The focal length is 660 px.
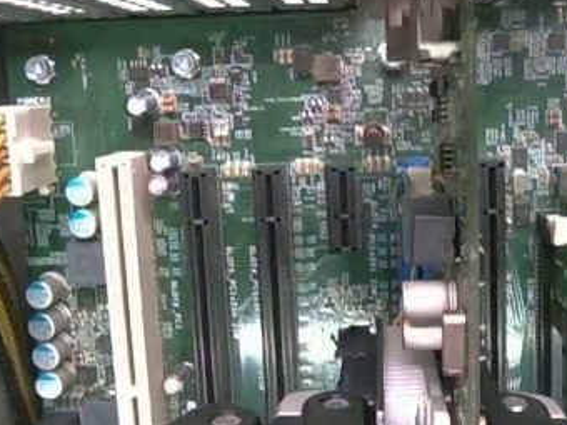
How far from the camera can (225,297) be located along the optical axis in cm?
20.0

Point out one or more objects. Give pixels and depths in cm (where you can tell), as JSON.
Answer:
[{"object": "green motherboard", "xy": [291, 82], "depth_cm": 18.6}, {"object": "gpu", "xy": [416, 409]}]

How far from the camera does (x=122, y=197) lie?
0.605 ft

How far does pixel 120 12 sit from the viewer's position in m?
0.177

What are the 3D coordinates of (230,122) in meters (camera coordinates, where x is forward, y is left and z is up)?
(0.190, 0.015, 0.026)

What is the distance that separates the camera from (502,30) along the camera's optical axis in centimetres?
17.5

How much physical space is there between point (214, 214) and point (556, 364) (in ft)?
0.350

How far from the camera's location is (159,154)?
0.185 meters

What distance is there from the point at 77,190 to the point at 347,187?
0.075m

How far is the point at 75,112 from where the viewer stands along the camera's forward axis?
0.642 feet

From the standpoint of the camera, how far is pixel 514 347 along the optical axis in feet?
0.627

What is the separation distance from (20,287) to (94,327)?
0.93 inches

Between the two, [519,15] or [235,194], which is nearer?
[519,15]

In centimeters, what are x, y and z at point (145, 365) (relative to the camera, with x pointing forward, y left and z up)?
(19.4, 3.8, -4.3)

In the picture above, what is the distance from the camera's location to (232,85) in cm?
18.8

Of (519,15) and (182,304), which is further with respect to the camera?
(182,304)

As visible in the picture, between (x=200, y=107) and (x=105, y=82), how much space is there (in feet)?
0.092
